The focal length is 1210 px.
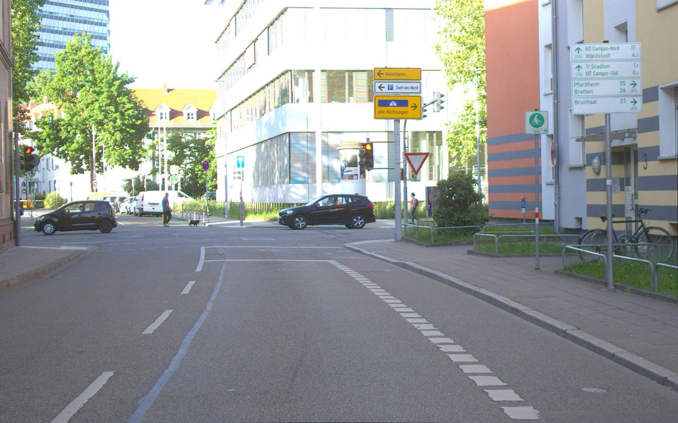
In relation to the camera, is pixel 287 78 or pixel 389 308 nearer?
pixel 389 308

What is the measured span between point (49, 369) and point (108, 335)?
2.64 m

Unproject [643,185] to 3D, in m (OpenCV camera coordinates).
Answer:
(6.38, -0.45, 25.14)

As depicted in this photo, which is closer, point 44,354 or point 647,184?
point 44,354

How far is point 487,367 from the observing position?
34.6ft

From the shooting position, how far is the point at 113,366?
10.9 m

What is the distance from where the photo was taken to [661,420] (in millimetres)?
8115

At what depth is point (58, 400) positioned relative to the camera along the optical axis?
9116mm

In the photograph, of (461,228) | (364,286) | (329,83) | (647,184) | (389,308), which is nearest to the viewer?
(389,308)

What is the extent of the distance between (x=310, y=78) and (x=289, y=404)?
65960 mm

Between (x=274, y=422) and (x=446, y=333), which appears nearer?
(x=274, y=422)

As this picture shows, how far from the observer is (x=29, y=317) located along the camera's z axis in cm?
1636

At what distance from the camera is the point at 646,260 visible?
20.3 meters

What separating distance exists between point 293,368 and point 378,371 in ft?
2.49

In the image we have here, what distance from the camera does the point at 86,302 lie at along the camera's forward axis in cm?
1846

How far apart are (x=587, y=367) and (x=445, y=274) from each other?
11.9 m

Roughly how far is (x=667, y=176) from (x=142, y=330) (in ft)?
40.7

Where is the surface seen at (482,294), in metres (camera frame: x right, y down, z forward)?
(2.24, 1.34, 18.68)

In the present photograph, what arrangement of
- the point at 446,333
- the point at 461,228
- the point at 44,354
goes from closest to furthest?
the point at 44,354, the point at 446,333, the point at 461,228

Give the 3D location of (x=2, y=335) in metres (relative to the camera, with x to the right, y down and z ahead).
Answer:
(-3.93, 1.49, 14.21)

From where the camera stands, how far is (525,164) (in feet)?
133

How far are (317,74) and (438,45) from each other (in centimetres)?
777

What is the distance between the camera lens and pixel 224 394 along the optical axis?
9060 mm
